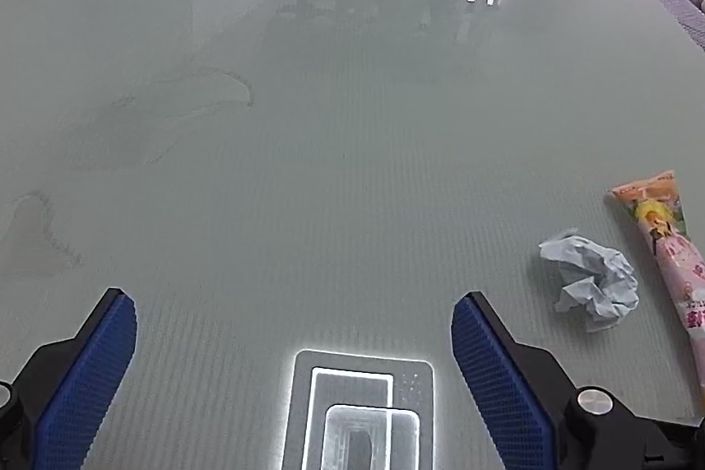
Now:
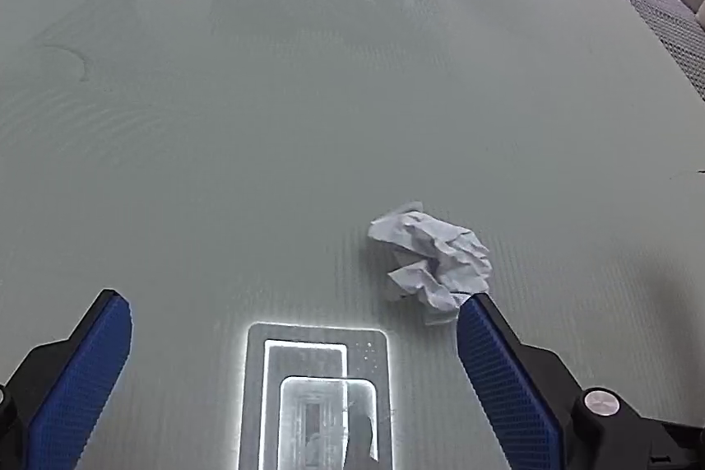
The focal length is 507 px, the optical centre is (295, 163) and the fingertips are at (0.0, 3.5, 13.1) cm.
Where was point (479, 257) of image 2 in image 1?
[628, 273]
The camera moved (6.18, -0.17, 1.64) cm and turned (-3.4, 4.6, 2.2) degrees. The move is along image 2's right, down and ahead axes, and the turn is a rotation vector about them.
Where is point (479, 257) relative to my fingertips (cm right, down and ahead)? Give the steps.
Same point in image 1: (628, 273)
Lens distortion: too large to triangulate
Depth by eye ≈ 16.7 cm
Right of the camera ≈ 6.4 cm
Down from the camera ≈ 3.3 cm
From the fingertips = (right, down, depth) − fingertips = (6.4, 3.3, 16.7) − (0.0, 3.5, 13.1) = (6.4, -0.2, 3.6) cm
Is that point where the fingertips would close? no
